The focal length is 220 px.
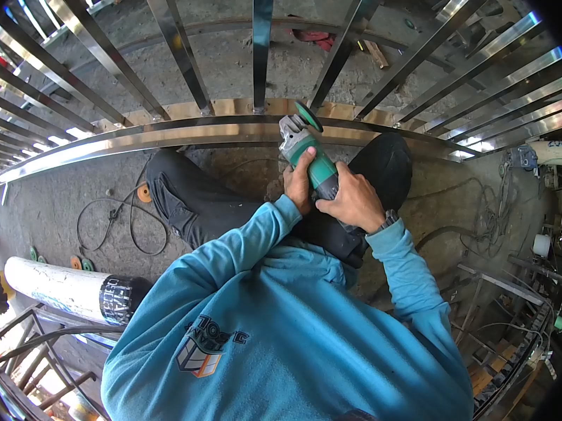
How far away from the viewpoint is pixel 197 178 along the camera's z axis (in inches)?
20.86

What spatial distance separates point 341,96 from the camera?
768mm

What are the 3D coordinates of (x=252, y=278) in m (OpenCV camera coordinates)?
(-0.055, 0.132, 0.404)

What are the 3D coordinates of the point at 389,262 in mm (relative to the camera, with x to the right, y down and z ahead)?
(190, 89, 336)

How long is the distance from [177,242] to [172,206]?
32.3 cm

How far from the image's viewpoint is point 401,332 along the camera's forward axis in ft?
0.748

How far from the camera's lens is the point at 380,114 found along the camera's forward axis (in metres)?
0.696

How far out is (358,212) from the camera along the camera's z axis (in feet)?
1.124

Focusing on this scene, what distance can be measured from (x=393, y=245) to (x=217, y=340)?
0.964ft

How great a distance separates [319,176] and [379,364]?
1.071 ft

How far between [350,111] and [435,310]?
481mm

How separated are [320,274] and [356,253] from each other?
0.113m

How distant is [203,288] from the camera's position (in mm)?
321

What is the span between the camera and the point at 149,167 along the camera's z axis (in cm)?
54.6

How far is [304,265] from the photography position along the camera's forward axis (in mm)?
427

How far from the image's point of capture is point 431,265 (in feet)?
2.820

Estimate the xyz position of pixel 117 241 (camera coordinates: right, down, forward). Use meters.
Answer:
(-0.680, 0.129, 0.710)
